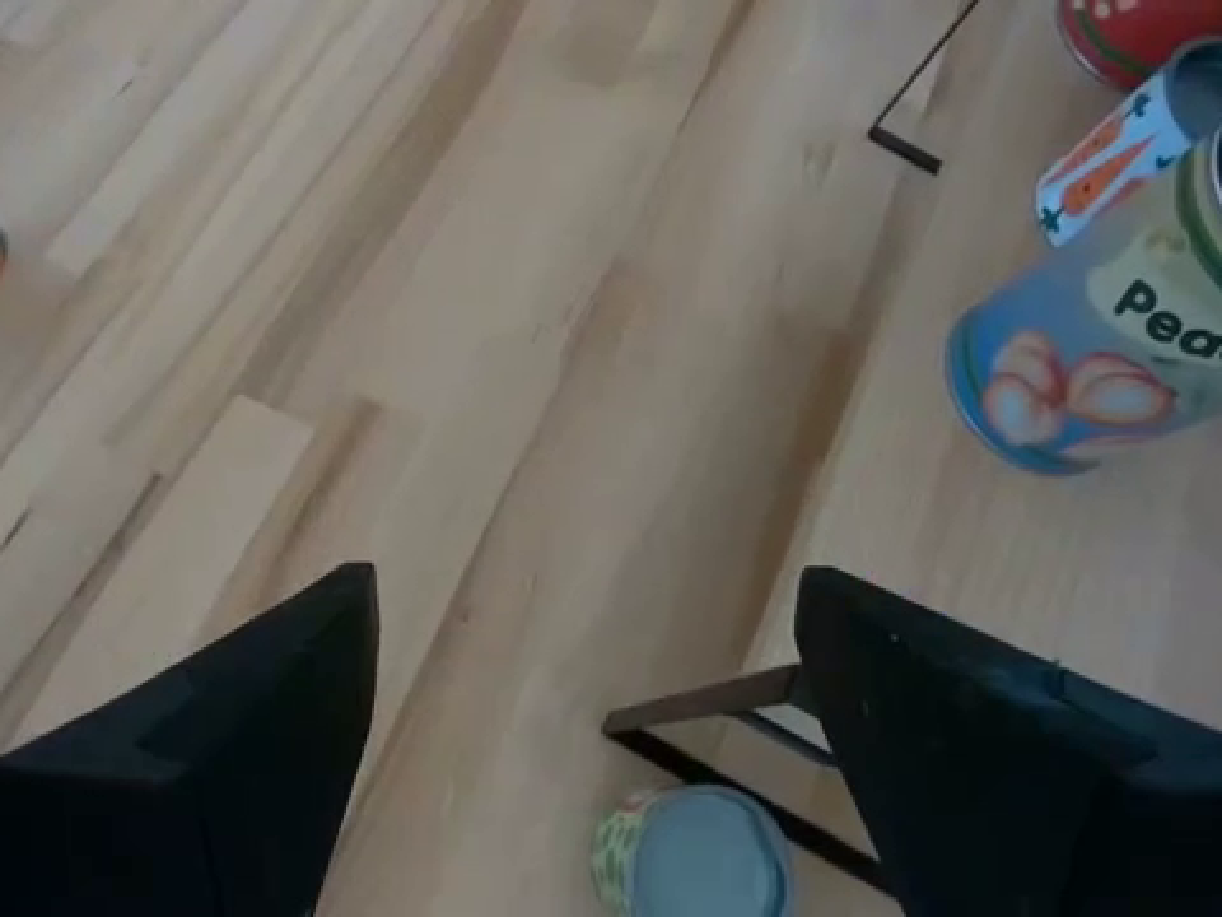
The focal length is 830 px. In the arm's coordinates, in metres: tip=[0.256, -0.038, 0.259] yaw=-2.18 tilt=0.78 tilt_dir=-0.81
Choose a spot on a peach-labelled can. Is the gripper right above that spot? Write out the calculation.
Peach-labelled can: at (1118, 345)
Where the gripper would land: (427, 757)
Gap right in the image ≈ 0.162 m
Gap up in the image ≈ 0.092 m
Image right, in the arm's axes = (cos(yaw), sin(yaw)) = (cos(-2.18), sin(-2.18)) = (-0.572, -0.820)
Image up, in the arm's axes = (-sin(yaw), cos(yaw)) = (0.820, -0.572)
Move = gap right × image right + gap up × image up = 0.162 × (-0.572, -0.820) + 0.092 × (0.820, -0.572) = (-0.017, -0.185) m
Goal = tip + move = (0.256, -0.038) + (-0.017, -0.185) = (0.239, -0.223) m
Distance to move = √((-0.017)² + (-0.185)²) = 0.186 m
Lined up (within 0.02 m)? 0.186 ≥ 0.02, so no
